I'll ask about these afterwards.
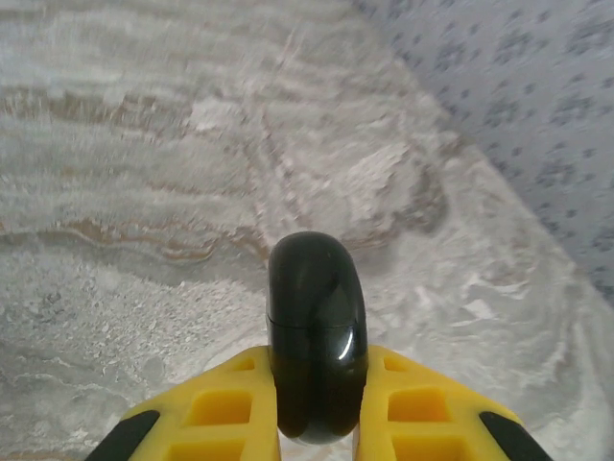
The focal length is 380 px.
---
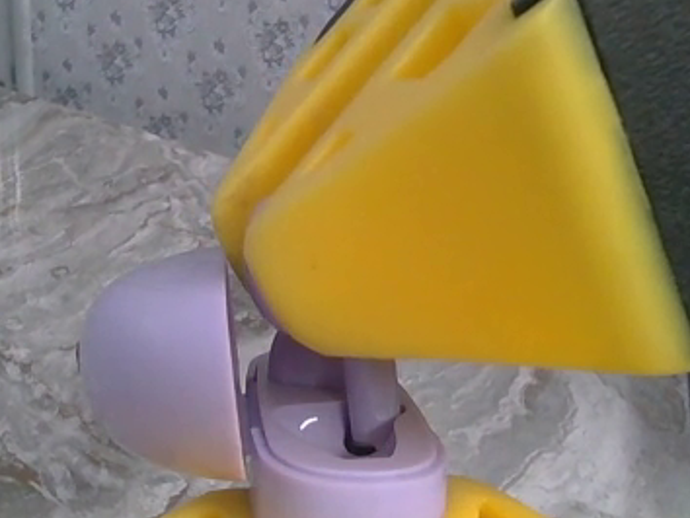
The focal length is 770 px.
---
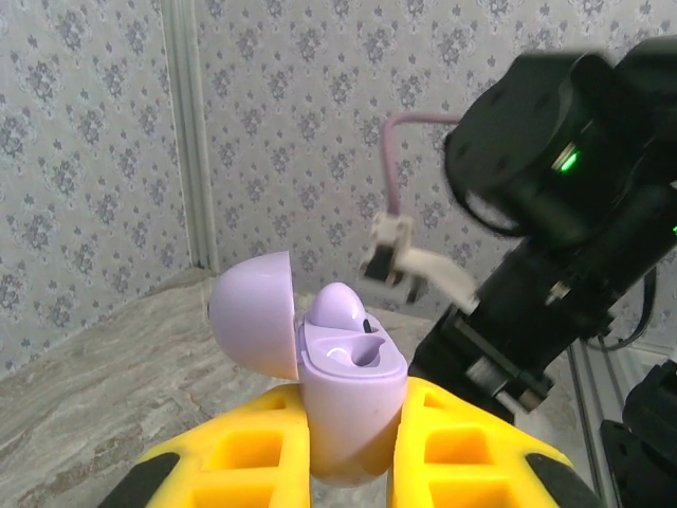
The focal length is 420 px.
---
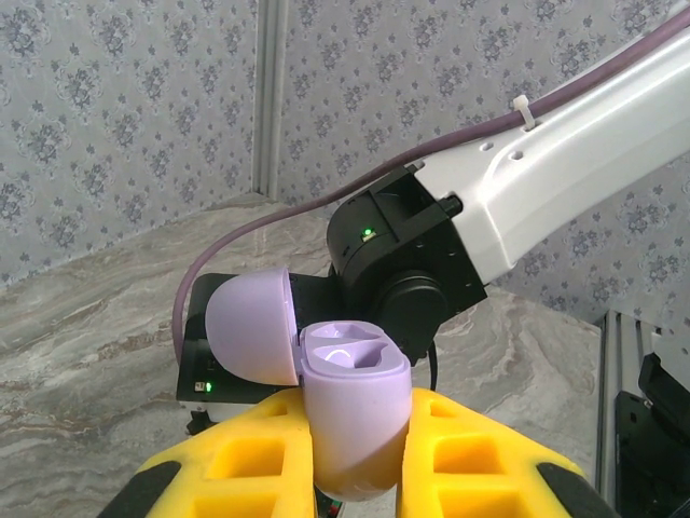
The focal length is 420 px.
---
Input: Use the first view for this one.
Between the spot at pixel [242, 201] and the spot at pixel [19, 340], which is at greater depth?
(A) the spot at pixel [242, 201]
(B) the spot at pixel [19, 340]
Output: A
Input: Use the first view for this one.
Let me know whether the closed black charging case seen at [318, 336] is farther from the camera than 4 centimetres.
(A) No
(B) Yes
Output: B
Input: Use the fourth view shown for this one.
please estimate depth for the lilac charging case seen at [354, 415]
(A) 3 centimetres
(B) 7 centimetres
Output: B
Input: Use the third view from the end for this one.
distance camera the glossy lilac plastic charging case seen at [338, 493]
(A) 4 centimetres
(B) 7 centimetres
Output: B
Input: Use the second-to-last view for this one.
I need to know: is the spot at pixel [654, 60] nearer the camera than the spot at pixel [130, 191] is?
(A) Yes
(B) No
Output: A
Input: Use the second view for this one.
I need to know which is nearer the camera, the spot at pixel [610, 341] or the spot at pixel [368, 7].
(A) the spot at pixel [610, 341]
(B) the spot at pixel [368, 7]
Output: A
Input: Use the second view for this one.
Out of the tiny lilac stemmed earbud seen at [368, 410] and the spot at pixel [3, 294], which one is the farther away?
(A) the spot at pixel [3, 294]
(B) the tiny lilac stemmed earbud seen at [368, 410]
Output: A
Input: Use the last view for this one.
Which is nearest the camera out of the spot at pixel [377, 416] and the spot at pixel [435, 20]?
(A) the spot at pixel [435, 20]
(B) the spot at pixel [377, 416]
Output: B
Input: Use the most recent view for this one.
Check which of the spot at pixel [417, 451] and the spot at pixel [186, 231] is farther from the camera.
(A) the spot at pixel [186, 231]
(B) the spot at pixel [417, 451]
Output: A
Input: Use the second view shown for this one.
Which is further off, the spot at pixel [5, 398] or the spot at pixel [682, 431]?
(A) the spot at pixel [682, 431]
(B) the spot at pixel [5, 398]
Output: A
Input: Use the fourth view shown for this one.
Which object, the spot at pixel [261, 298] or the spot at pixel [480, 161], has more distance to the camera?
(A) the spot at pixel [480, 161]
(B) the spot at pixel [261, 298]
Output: A
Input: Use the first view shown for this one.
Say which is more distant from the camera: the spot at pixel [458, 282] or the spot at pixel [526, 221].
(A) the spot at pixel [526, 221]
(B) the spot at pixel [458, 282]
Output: A
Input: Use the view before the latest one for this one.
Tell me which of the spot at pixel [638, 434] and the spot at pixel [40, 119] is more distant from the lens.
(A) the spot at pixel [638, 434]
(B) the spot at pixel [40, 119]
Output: B
